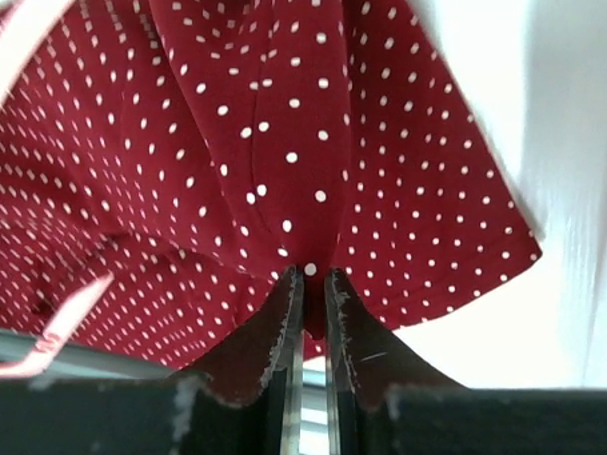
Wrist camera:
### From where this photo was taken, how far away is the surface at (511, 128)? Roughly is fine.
27 centimeters

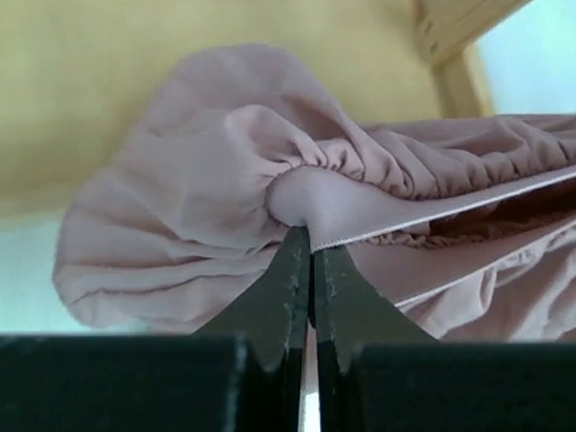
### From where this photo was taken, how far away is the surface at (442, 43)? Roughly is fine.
54 centimeters

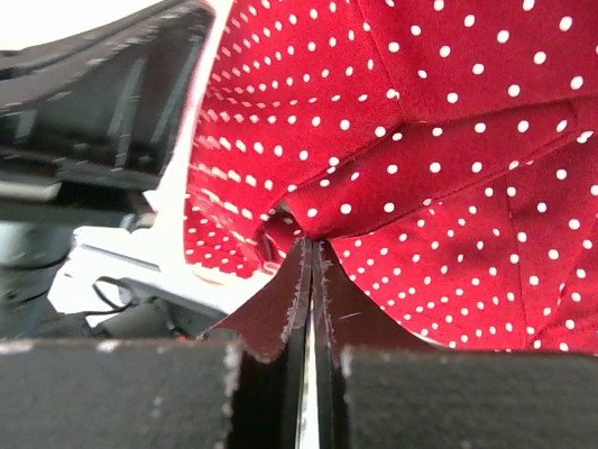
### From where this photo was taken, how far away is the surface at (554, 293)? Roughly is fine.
19 centimeters

